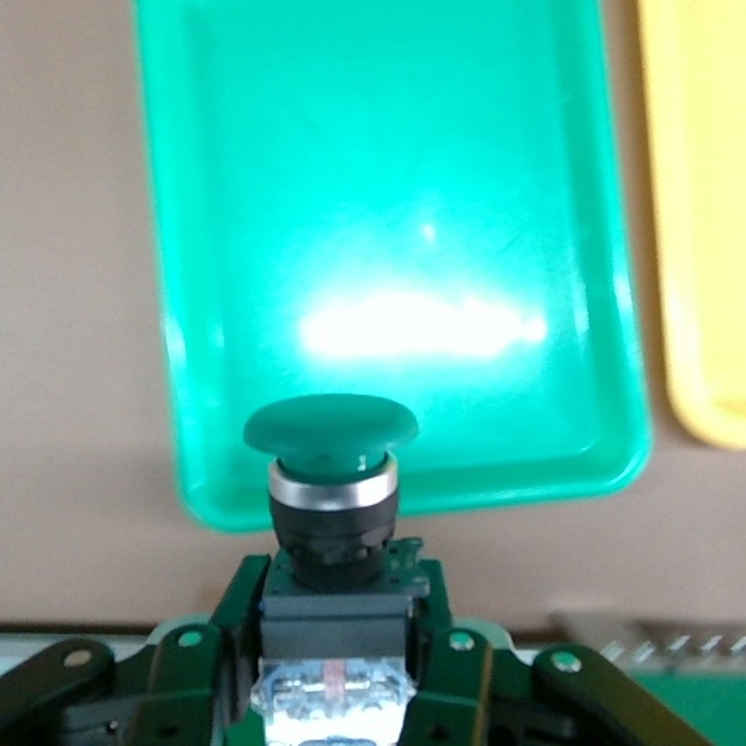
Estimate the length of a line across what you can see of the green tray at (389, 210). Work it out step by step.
Real size ~ 24.8 cm
Opposite edges: (160, 268), (623, 224)
Size in pixels = sqrt((623 - 160)**2 + (268 - 224)**2) = 465 px
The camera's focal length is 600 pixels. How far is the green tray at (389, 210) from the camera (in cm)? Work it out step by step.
Depth = focal length * real size / size in pixels = 600 * 24.8 / 465 = 32.0 cm
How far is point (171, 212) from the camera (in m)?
0.325
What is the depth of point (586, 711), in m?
0.096
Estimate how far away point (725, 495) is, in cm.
33.8
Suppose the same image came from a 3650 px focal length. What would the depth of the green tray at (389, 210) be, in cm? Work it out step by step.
Depth = focal length * real size / size in pixels = 3650 * 24.8 / 465 = 194.7 cm
